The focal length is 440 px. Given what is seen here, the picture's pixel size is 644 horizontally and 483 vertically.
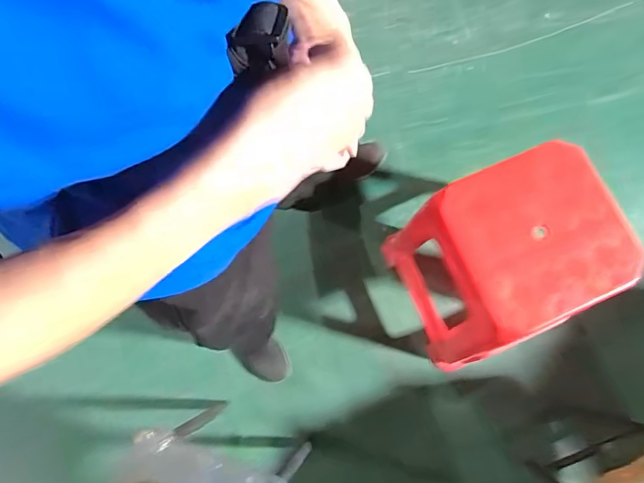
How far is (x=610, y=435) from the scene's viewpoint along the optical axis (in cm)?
102.0

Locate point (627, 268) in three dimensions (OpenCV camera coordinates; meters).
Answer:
(0.510, 0.045, 0.686)

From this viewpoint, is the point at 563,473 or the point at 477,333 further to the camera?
the point at 563,473

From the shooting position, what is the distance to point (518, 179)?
793 mm

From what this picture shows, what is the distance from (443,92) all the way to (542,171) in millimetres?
627

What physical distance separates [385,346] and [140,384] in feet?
2.373

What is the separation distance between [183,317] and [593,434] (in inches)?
41.24

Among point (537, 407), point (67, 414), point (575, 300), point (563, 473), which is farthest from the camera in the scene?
point (67, 414)

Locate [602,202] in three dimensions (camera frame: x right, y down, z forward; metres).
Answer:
(0.503, -0.070, 0.745)

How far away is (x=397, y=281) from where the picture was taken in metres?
1.161

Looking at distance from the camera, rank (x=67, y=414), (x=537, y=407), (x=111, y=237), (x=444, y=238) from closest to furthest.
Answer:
(x=111, y=237)
(x=444, y=238)
(x=537, y=407)
(x=67, y=414)

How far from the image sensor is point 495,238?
75.9cm

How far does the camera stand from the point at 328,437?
1133 mm

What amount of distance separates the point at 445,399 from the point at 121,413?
904mm

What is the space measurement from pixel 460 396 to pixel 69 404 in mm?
1086

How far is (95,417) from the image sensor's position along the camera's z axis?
1.285m

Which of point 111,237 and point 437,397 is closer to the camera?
point 111,237

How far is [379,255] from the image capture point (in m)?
1.195

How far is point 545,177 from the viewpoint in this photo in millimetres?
787

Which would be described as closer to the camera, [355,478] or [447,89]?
[355,478]

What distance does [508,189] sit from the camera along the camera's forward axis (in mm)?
789

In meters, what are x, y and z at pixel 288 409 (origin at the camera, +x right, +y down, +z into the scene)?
(-0.082, 0.443, 1.166)

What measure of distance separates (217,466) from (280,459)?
5.98 inches
